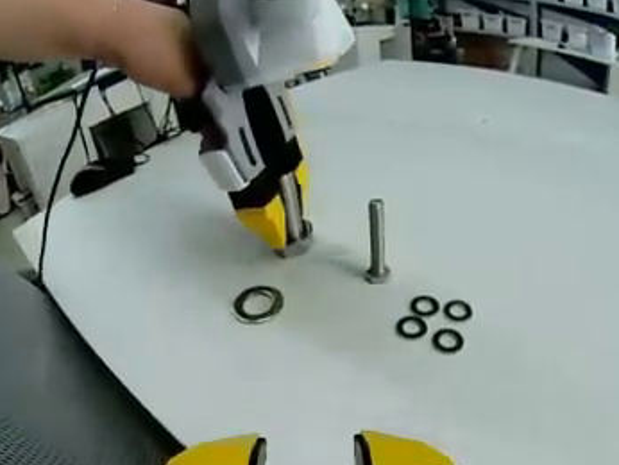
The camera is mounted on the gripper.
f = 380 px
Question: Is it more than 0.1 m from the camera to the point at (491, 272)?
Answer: Yes

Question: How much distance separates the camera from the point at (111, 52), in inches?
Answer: 7.2 in

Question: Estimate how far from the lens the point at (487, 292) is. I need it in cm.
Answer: 23.3 cm

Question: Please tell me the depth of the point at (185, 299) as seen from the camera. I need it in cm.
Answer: 26.9 cm

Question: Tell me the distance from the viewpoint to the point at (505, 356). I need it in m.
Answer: 0.187 m

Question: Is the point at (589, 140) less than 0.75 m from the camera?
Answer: Yes

